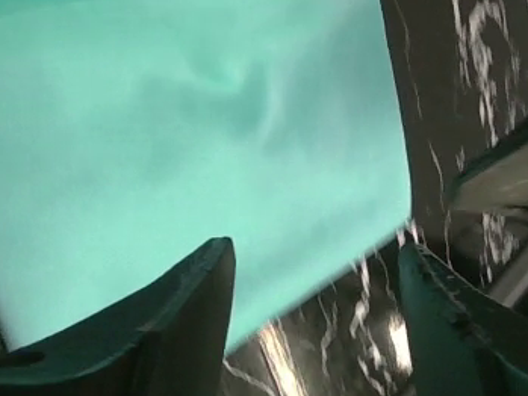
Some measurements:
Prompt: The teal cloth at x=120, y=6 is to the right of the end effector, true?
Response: No

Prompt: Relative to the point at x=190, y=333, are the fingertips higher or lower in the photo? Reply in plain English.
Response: The fingertips are higher in the photo.

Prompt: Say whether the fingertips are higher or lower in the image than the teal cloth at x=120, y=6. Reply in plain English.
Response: The fingertips are lower in the image.

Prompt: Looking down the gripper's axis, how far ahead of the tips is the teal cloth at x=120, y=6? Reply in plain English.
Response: For the fingertips to be even with the teal cloth at x=120, y=6, the arm must advance 11.2 cm.

